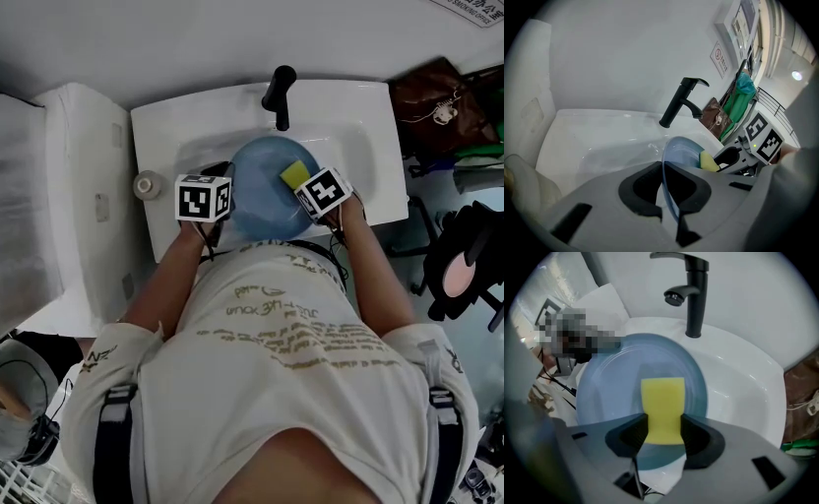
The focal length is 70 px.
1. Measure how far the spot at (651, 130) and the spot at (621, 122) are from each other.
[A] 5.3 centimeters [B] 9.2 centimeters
[B] 9.2 centimeters
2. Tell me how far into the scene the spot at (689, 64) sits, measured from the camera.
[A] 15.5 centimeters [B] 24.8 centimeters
[B] 24.8 centimeters
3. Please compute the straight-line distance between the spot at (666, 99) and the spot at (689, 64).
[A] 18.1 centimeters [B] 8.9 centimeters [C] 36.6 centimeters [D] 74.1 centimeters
[A] 18.1 centimeters
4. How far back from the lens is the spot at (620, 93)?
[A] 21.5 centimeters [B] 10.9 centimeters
[A] 21.5 centimeters
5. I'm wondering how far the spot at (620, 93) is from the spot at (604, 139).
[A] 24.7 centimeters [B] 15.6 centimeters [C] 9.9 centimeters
[B] 15.6 centimeters
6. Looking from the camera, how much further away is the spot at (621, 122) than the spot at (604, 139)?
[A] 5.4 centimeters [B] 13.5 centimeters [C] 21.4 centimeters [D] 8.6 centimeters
[A] 5.4 centimeters
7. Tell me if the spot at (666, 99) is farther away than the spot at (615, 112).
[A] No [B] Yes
[B] Yes
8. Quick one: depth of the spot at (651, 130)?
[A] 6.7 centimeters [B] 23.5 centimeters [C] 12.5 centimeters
[B] 23.5 centimeters
